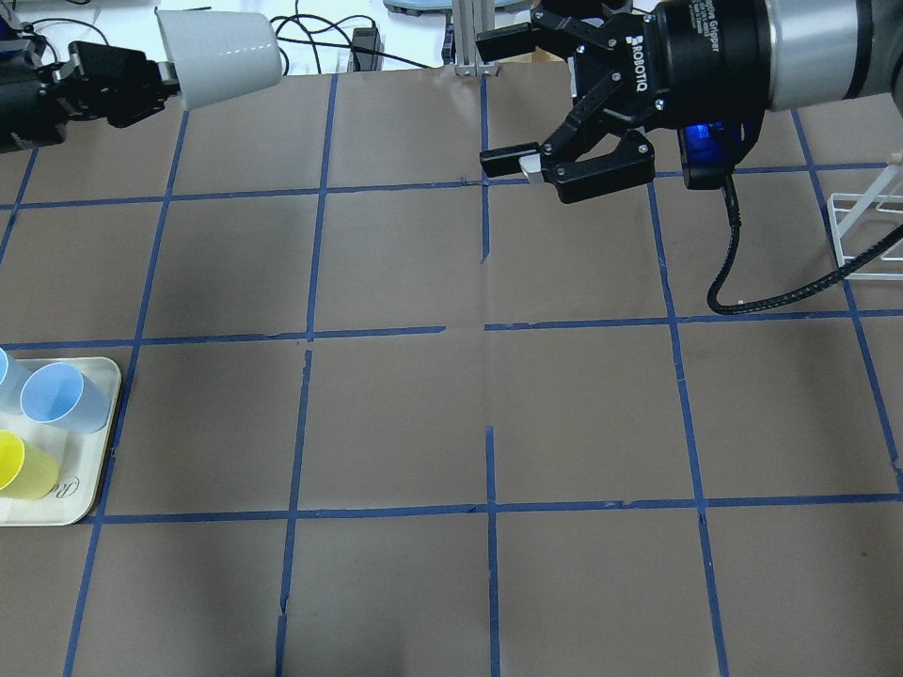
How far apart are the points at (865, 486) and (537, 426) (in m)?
0.390
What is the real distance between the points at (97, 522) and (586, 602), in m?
0.594
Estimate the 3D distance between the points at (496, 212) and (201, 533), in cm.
57.8
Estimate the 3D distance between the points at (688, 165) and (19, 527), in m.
0.857
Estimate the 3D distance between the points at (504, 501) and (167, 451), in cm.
43.2
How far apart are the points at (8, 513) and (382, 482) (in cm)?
46.2
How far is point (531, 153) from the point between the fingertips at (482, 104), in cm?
6.0
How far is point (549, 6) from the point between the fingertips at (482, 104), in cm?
7.9
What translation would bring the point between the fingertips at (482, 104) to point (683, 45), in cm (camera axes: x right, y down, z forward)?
11.2, -1.0, -6.5
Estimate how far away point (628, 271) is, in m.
0.906
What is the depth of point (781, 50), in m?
0.358
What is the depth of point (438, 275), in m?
0.919
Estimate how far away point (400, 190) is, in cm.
98.5
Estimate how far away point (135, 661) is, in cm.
73.9
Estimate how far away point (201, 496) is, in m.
0.806
